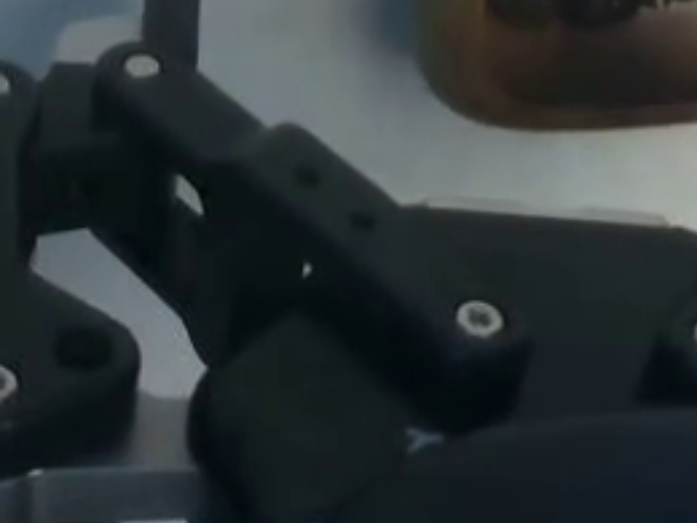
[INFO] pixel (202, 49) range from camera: 277mm
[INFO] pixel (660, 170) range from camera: 317mm
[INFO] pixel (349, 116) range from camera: 292mm
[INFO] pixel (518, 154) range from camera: 307mm
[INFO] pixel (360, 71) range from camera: 287mm
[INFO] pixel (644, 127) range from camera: 309mm
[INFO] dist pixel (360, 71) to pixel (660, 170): 67mm
